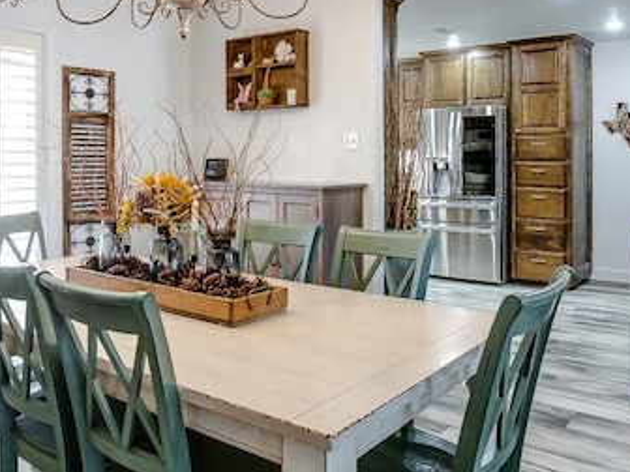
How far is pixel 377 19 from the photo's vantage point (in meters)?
3.85

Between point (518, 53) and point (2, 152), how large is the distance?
15.1ft

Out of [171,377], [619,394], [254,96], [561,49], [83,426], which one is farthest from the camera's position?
[561,49]

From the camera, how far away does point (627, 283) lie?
637cm

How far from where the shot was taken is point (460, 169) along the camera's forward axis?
6273 mm

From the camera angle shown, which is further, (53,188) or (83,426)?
(53,188)

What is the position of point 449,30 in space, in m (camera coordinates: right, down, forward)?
(1.19, -1.83, 5.63)

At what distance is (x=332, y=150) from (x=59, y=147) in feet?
5.65

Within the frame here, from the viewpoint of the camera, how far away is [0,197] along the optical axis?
3737 millimetres

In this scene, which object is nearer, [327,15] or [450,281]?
[327,15]

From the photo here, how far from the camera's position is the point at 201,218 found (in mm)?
2144

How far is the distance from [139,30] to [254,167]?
4.11 feet

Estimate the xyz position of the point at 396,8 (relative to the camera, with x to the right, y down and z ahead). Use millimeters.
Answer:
(550, -1543, 4263)

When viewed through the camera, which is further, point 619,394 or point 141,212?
point 619,394

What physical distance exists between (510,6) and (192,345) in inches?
161

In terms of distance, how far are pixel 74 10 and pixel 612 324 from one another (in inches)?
172

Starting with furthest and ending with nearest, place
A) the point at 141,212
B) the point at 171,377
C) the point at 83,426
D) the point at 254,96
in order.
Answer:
the point at 254,96, the point at 141,212, the point at 83,426, the point at 171,377

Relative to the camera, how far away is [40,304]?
150 centimetres

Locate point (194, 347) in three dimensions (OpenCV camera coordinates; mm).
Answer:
(-308, 280, 1657)

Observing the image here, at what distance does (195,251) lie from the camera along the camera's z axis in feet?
7.68

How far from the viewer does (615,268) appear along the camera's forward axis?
21.2 feet

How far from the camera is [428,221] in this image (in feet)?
21.4

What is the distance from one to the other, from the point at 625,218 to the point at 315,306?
5208 millimetres
